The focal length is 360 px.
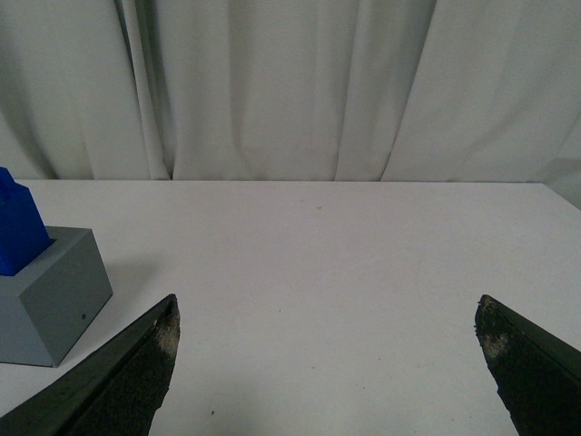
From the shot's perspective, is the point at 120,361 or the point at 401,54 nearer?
the point at 120,361

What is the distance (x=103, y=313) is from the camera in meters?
0.350

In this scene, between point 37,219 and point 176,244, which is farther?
point 176,244

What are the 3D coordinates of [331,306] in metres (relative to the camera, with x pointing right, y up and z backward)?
(0.040, -0.083, -0.358)

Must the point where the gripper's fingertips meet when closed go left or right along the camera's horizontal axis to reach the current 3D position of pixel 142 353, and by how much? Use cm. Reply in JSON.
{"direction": "left", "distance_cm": 4.0}

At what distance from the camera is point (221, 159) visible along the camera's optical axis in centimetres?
58.2

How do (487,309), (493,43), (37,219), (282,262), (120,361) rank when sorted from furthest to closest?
(493,43)
(282,262)
(37,219)
(487,309)
(120,361)

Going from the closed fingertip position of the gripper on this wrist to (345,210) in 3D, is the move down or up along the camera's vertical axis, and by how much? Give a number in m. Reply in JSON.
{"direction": "up", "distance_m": 0.040}

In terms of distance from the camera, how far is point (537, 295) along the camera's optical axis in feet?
1.226

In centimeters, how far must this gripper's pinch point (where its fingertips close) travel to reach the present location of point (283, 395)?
20.9

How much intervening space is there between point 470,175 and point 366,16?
0.307m

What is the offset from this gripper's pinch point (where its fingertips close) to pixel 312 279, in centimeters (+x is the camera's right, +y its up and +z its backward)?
(1.6, -3.9, -29.3)

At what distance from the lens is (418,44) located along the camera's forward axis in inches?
18.41

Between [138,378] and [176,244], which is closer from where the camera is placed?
[138,378]

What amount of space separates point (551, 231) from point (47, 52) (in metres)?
0.717

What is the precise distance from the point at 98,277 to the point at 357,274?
265mm

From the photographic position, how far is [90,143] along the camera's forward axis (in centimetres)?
55.8

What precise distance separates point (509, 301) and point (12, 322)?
1.453 ft

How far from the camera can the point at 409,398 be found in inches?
10.79

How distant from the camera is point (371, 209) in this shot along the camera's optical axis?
0.525 metres

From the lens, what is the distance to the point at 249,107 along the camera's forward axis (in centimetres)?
52.9

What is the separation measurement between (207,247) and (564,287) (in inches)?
15.90

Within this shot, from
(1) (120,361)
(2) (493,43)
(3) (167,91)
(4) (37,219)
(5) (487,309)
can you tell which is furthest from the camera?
(3) (167,91)

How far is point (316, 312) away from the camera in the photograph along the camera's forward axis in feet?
1.151

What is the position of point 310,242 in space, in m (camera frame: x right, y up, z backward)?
(0.024, -0.026, -0.454)

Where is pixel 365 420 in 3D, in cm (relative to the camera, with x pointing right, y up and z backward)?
(5.4, -14.3, -26.0)

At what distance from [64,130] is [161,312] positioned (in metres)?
0.593
